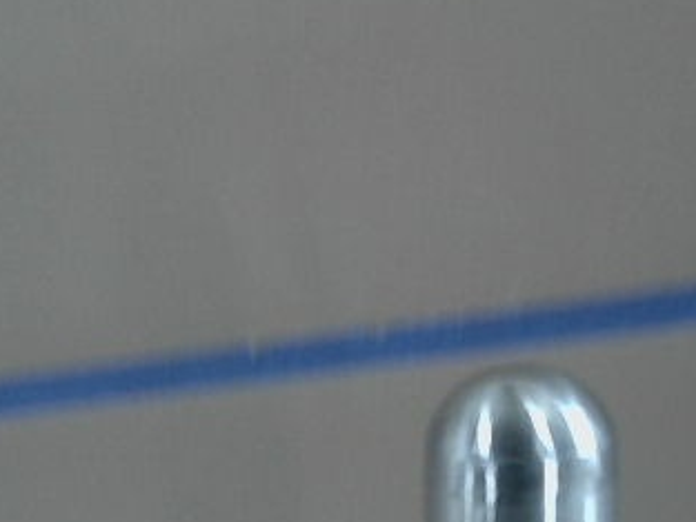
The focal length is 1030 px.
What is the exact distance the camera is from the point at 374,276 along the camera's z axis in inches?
9.40

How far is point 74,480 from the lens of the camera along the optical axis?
25.0 cm

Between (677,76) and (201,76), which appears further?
(201,76)

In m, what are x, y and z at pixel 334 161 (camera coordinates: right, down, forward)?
(-0.003, -0.023, 0.242)

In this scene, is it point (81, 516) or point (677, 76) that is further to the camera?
point (81, 516)

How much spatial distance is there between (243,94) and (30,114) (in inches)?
2.04

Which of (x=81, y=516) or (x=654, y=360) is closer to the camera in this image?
(x=654, y=360)

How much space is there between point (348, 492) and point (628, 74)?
0.375 ft

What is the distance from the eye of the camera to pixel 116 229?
0.251 m

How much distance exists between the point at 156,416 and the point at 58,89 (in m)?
0.081

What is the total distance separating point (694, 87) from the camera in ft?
0.744

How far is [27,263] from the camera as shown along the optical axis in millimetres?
255

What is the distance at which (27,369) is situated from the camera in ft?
0.832

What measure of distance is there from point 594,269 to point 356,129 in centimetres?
6.3

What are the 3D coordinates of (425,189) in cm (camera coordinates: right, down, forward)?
(1.8, -1.6, 23.8)

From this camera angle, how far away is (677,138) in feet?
0.745

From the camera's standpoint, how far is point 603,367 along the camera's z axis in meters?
0.227

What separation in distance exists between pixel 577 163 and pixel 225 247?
8.3 centimetres

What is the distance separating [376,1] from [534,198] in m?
0.058

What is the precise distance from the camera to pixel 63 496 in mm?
251

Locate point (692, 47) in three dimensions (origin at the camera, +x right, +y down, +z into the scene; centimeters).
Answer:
(7.7, -4.8, 22.7)
